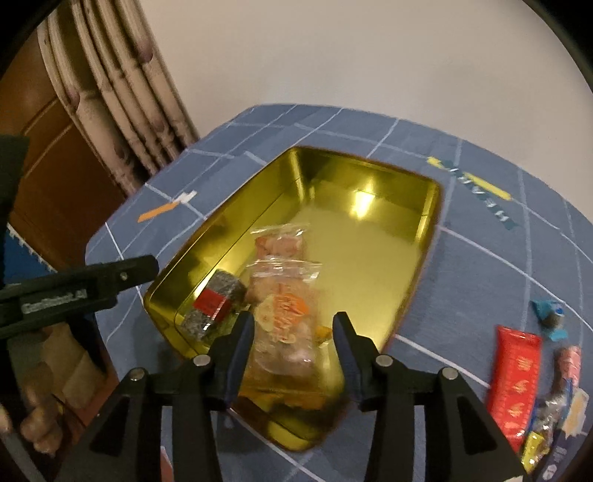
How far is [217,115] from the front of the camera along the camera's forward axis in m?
0.697

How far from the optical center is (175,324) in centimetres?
18.4

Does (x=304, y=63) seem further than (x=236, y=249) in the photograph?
Yes

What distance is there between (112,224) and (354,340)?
0.490 meters

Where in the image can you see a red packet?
(513,375)

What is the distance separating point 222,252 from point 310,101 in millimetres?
436

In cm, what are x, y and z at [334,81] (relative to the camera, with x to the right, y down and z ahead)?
(8.7, -36.6, 37.0)

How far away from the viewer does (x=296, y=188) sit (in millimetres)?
273

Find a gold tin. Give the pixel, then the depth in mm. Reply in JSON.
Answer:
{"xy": [415, 223], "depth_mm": 210}

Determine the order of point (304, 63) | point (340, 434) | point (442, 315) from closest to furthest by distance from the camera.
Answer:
point (340, 434) < point (442, 315) < point (304, 63)

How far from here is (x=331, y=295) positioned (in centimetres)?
18.7

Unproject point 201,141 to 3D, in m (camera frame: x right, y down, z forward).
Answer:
(-0.217, -0.276, 0.466)

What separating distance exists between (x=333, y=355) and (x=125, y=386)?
14.1 centimetres

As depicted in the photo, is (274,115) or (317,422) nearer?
(317,422)

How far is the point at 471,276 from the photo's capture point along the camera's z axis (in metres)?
0.165

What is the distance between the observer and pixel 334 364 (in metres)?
0.154

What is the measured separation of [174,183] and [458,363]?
48.2 cm

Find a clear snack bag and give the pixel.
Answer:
[285, 300]

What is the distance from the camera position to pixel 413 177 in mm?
186

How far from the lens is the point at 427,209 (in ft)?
0.659
